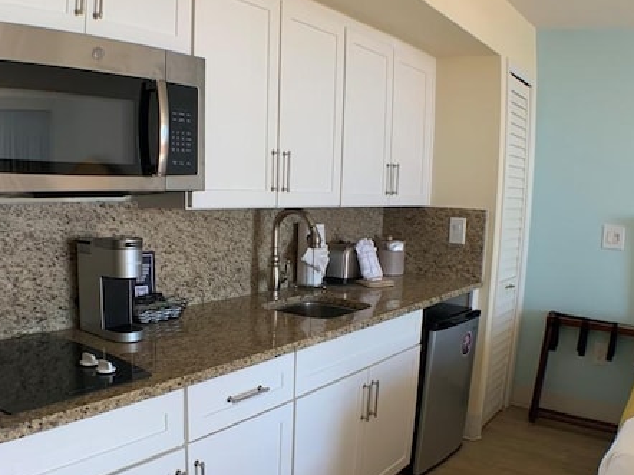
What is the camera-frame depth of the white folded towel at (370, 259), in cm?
312.5
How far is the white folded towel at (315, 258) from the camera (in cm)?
286.9
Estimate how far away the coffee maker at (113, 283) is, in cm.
192.6
